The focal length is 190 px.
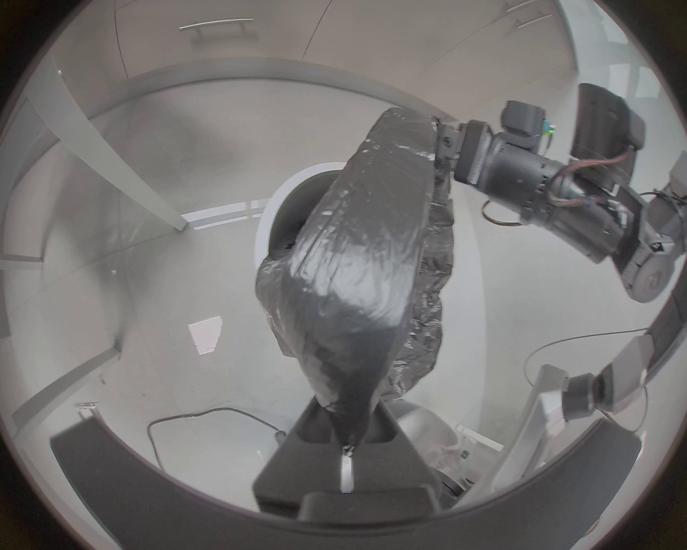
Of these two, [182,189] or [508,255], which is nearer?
[182,189]

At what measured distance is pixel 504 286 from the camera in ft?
2.351

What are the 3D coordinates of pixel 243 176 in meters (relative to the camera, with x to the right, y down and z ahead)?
(-0.229, -0.228, 0.362)

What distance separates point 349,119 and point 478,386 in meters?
1.431

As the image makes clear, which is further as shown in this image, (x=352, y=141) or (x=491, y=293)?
(x=491, y=293)

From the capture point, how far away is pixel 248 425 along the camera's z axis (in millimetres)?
344

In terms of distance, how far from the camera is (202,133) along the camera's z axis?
30.7 centimetres

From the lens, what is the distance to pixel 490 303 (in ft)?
2.628

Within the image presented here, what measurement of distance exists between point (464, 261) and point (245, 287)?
2.775 ft

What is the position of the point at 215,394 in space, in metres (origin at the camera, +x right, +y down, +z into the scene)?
(-0.287, 0.266, 0.322)

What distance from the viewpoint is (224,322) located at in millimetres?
343

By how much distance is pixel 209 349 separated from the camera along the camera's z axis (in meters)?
0.326

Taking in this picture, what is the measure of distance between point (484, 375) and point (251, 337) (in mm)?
1254

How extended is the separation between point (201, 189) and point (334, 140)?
1.257 ft

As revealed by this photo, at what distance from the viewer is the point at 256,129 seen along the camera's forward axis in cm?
36.8

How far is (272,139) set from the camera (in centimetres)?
38.9

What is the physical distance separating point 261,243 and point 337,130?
52.9 centimetres

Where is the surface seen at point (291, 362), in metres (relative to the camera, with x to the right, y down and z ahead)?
(-0.123, 0.205, 0.406)

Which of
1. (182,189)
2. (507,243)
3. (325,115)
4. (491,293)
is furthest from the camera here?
(491,293)

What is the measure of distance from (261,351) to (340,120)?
2.278 ft

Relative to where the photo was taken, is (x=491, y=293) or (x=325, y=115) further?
(x=491, y=293)

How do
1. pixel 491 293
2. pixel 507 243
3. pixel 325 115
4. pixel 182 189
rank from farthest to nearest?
1. pixel 491 293
2. pixel 507 243
3. pixel 325 115
4. pixel 182 189

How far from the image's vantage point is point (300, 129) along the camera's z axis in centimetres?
42.3
